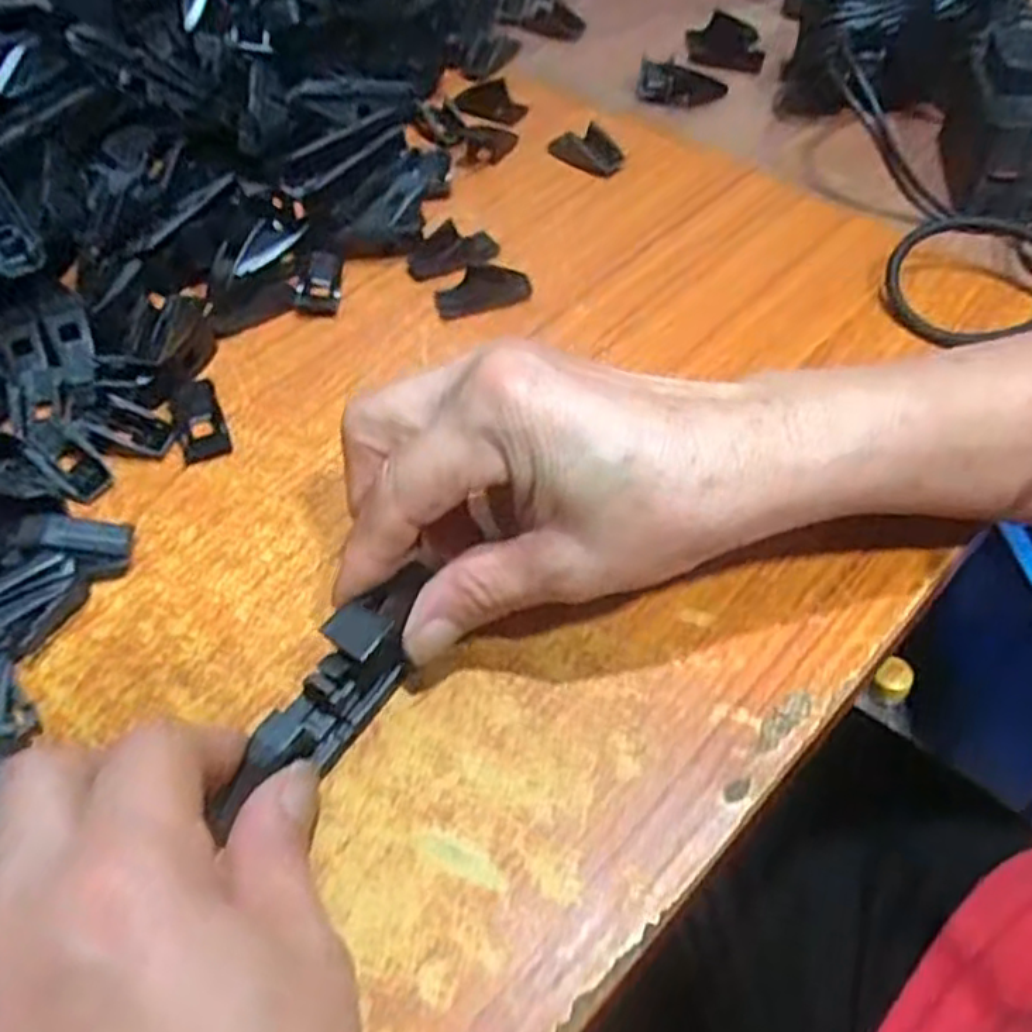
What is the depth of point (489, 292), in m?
0.386
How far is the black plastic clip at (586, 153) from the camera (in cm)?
45.5
